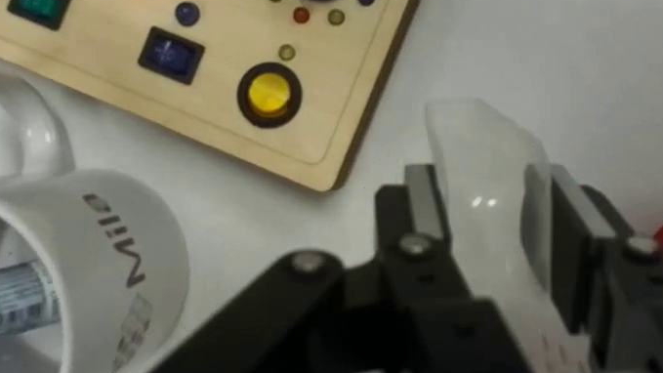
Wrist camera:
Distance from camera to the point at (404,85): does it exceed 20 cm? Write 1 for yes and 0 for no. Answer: 1
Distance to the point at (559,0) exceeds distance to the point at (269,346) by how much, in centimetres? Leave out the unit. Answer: 15.9
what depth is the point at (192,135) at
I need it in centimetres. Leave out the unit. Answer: 25.1
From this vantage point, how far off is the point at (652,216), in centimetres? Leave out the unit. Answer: 26.1
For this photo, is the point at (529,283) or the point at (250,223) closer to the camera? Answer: point at (529,283)
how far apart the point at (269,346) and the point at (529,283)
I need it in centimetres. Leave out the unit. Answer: 7.6
